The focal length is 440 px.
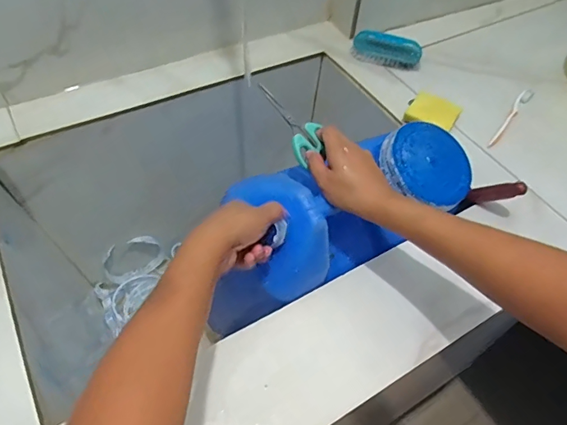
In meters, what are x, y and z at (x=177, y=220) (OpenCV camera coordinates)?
(-0.224, 0.017, 0.919)

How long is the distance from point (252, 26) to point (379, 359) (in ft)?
1.937

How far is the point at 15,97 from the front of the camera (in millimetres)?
671

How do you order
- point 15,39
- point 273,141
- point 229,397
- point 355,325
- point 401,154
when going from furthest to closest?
point 273,141 → point 15,39 → point 401,154 → point 355,325 → point 229,397

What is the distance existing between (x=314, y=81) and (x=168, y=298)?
654 mm

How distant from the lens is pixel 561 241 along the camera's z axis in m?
0.623

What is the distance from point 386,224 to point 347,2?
53.3cm

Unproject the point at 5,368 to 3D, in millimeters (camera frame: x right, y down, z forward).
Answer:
(-280, 157, 439)

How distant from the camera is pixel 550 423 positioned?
4.140 ft

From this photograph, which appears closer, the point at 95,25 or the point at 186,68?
the point at 95,25

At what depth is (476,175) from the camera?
0.679 meters

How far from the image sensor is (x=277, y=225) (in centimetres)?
45.8

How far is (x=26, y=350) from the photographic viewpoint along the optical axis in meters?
0.462

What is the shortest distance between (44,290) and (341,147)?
491 millimetres

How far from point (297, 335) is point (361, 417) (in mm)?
894

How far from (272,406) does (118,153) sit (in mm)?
543

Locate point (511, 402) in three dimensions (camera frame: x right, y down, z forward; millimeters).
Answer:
(687, 575, 1316)

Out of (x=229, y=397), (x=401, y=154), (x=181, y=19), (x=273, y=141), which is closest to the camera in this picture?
(x=229, y=397)

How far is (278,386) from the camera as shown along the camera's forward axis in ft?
1.465

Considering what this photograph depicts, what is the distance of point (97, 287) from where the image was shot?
922mm

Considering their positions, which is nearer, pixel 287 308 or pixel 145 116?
pixel 287 308

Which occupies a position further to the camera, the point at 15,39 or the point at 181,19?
the point at 181,19

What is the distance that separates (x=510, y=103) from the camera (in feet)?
2.487
